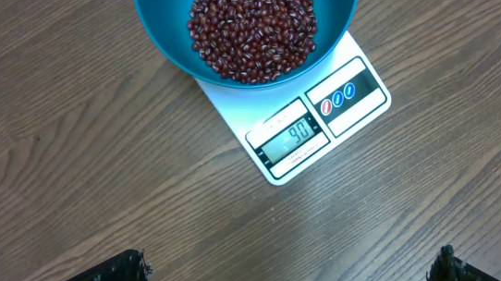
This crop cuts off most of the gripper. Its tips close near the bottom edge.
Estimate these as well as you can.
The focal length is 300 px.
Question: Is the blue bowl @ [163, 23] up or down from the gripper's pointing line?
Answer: Up

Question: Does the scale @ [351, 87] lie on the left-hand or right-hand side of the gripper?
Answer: Right

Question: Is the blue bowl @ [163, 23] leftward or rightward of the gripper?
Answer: Left

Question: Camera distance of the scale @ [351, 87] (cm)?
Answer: Roughly 30.3 cm

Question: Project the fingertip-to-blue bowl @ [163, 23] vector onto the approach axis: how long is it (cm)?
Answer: Roughly 19.7 cm

